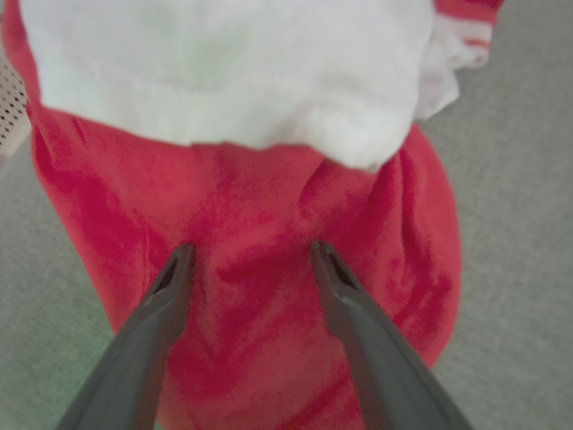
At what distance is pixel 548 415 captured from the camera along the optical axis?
0.13m

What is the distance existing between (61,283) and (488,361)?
0.18 metres

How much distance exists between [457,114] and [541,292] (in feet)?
0.32

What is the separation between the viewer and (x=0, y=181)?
0.427 ft

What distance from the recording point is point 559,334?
0.14 meters

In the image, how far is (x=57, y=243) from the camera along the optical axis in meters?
0.12

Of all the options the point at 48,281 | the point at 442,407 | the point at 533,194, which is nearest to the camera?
the point at 442,407

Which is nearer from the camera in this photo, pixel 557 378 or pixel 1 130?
pixel 557 378

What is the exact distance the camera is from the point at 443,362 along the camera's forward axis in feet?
0.41

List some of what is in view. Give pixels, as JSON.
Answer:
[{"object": "crumpled red soft-fabric garment", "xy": [257, 179]}]

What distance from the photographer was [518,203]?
0.16 m

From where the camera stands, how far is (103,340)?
0.369 feet

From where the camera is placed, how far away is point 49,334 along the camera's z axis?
11.2 centimetres

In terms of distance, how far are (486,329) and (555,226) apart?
0.07 meters

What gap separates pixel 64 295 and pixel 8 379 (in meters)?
0.04

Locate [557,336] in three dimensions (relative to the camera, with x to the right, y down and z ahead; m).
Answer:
(0.119, 0.053, 0.137)

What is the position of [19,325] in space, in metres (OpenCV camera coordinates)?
(-0.113, 0.047, 0.111)

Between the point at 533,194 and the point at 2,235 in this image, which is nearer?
the point at 2,235
